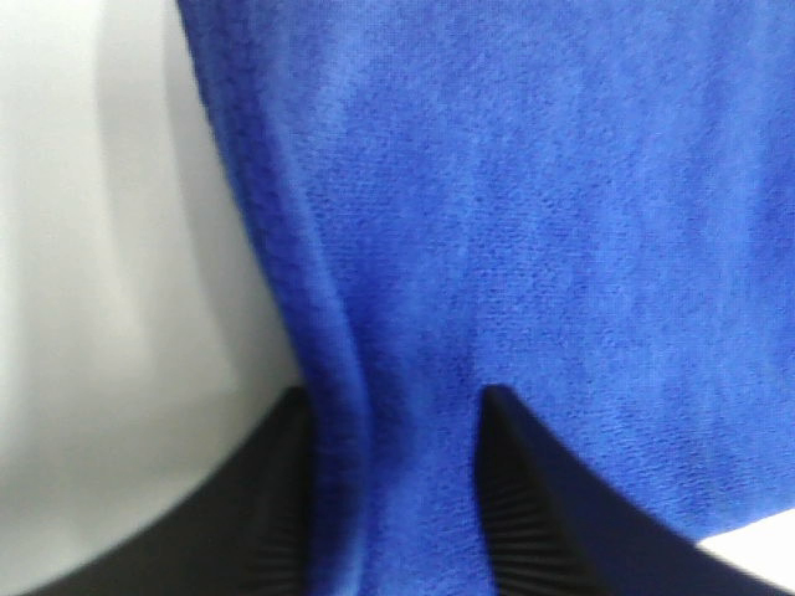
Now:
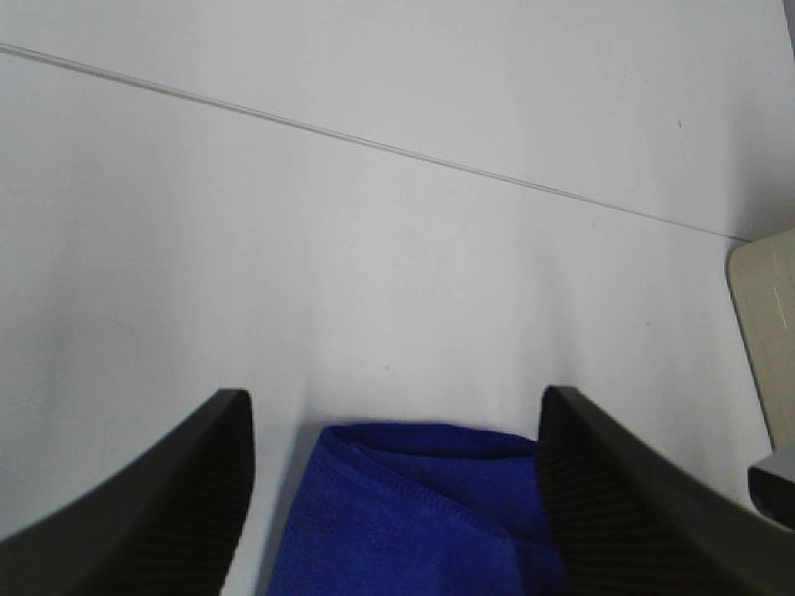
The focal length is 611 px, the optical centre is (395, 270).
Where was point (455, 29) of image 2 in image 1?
out of view
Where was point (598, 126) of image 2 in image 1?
out of view
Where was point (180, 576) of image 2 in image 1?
on the gripper
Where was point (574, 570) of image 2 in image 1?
on the gripper
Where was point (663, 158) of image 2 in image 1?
out of view
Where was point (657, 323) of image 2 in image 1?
out of view
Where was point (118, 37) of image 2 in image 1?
out of view
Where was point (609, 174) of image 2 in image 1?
out of view
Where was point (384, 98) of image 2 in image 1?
out of view
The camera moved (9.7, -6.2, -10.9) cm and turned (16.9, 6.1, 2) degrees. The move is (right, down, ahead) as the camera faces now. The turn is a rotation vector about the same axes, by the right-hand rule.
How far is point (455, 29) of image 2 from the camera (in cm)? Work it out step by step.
Same point in image 1: out of view, so can't triangulate
Estimated depth ≈ 40.1 cm
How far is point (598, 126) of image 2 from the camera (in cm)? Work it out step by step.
Same point in image 1: out of view, so can't triangulate
Estimated depth ≈ 46.8 cm
